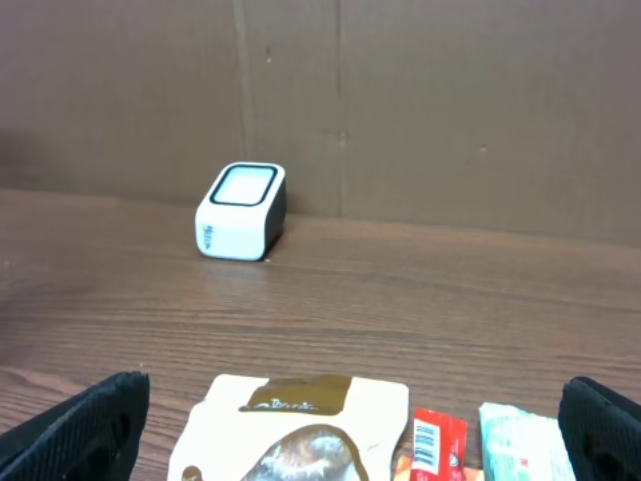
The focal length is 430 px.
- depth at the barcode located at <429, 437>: 0.252m
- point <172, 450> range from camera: 0.301m
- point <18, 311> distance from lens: 0.459m
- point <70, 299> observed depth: 0.476m
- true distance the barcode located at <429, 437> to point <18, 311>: 0.425m
